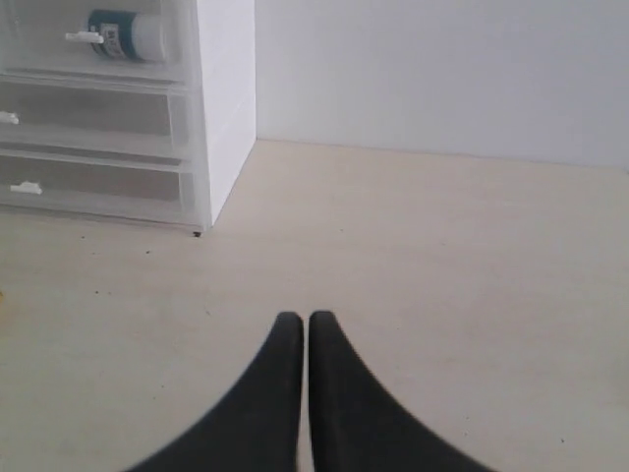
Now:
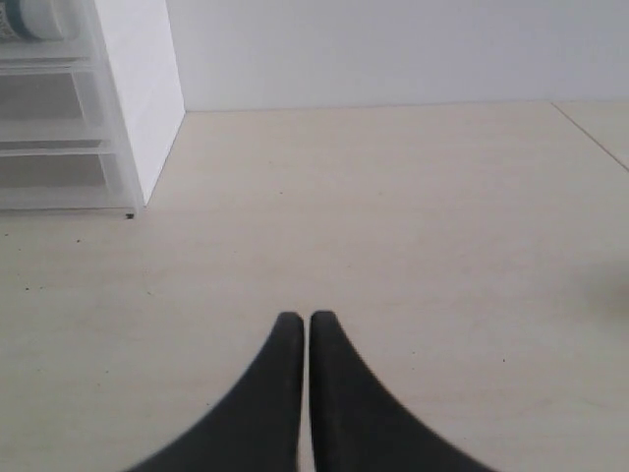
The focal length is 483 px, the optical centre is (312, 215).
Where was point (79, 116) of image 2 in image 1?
[167, 135]
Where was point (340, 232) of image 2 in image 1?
[399, 278]
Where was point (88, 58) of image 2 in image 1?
[185, 83]
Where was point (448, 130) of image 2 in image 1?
[518, 187]
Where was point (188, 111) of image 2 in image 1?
[259, 138]
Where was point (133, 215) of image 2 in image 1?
[200, 234]
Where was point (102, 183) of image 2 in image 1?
[177, 200]
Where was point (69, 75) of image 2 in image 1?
[164, 96]
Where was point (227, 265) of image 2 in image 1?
[284, 295]
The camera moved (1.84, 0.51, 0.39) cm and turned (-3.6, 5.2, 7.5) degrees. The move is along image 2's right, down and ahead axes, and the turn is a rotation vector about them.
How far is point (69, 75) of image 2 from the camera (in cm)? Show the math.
Same point in image 1: (164, 96)
Lens distortion: small
Corrected for the turn = (164, 96) rotated by (3.6, -5.2, -7.5) degrees = (94, 83)
Shift in x = 94 - 69 = 25 px
Pixels from centre = 94 - 312 = -218 px
Depth = (focal length * move right - pixels from centre * move ahead) / shift = (483 * 1.84 - (-218) * 0.39) / 25 = (888.72 - (-85.02)) / 25 = 973.74 / 25 = 38.9 cm
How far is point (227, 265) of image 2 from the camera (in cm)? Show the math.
Same point in image 1: (284, 295)
Lens distortion: small
Corrected for the turn = (284, 295) rotated by (3.6, -5.2, -7.5) degrees = (249, 271)
Shift in x = 249 - 227 = 22 px
Pixels from centre = 249 - 312 = -63 px
Depth = (focal length * move right - pixels from centre * move ahead) / shift = (483 * 1.84 - (-63) * 0.39) / 22 = (888.72 - (-24.57)) / 22 = 913.29 / 22 = 41.5 cm
